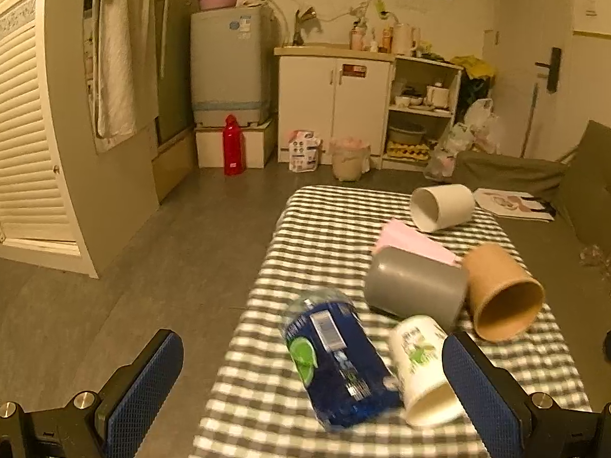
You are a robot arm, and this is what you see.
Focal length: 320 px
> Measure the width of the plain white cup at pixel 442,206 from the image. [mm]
71 millimetres
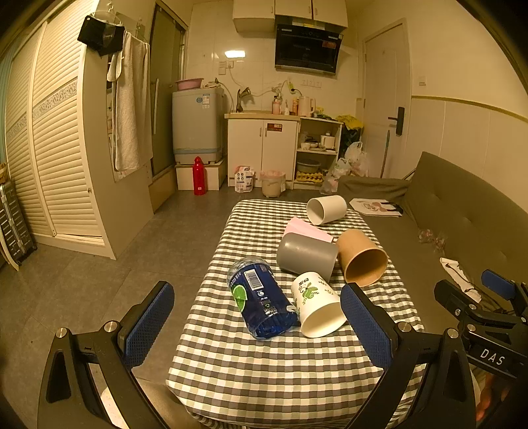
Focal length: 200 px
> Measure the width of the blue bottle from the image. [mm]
60 millimetres
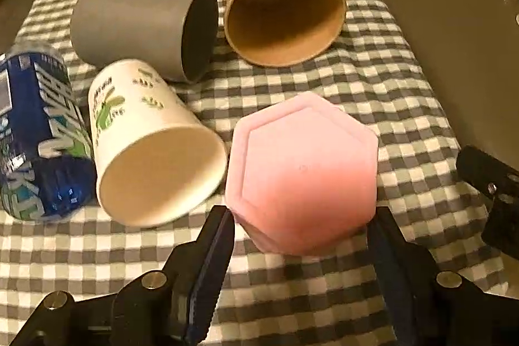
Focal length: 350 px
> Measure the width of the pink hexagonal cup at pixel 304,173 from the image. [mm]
49 millimetres
